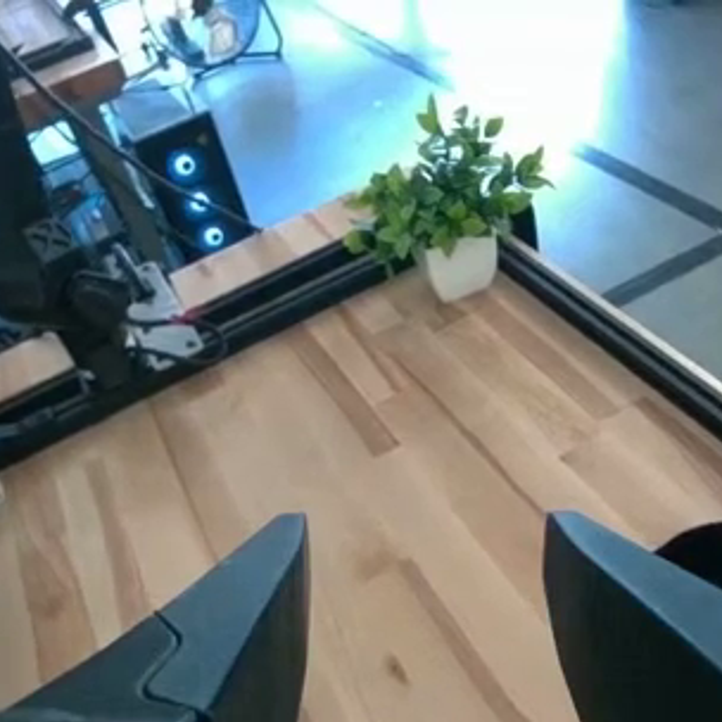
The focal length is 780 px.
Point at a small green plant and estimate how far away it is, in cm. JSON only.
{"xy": [440, 203], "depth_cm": 62.9}
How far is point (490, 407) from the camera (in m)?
0.617
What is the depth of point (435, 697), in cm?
46.0
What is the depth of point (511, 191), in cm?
63.4
